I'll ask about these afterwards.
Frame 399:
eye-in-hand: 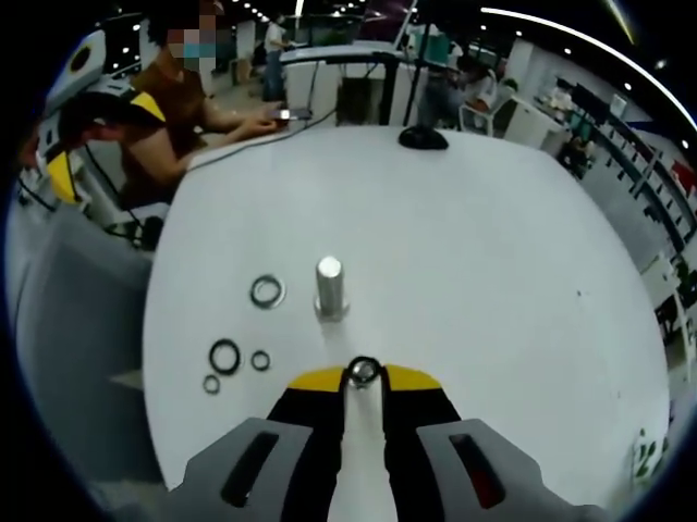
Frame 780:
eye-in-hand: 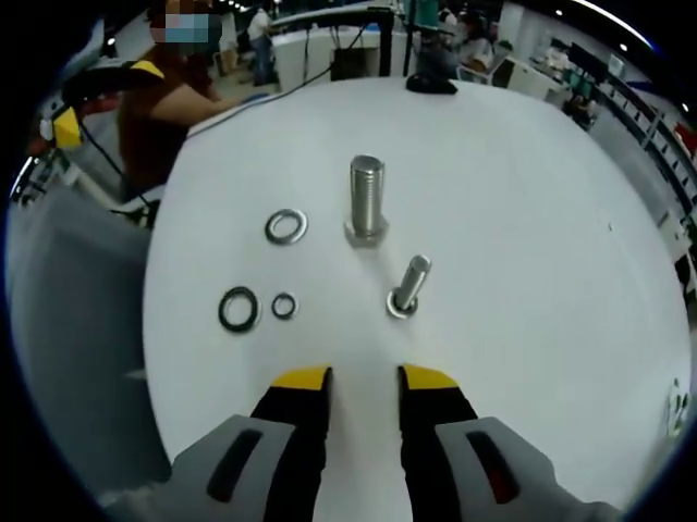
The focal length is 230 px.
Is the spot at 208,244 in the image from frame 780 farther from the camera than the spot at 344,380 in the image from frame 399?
Yes.

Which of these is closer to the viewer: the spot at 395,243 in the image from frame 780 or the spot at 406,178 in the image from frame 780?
The spot at 395,243 in the image from frame 780.

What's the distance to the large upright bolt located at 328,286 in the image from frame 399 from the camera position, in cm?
16.1 centimeters.

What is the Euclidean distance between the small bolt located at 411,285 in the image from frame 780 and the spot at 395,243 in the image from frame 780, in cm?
6.7 centimeters.

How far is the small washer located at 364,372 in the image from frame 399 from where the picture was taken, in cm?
12.3 centimeters.

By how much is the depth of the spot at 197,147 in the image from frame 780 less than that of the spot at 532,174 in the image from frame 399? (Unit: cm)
17.3 centimeters.

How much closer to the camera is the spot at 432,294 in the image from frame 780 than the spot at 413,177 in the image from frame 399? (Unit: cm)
18.7 centimeters.

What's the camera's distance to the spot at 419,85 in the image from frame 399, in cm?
148.0 centimeters.

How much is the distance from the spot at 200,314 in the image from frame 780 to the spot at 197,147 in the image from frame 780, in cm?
28.9 centimeters.

